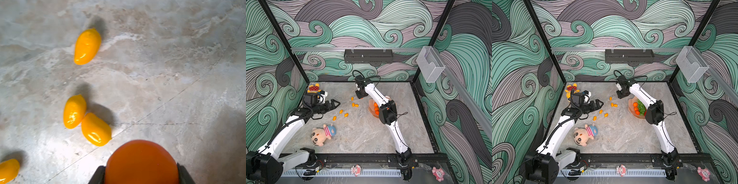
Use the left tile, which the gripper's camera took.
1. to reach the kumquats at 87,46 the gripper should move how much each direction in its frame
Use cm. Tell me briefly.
5.4 cm left, 4.6 cm up and 10.1 cm forward.
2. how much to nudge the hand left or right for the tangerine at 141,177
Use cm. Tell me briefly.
Something like 0.1 cm right.
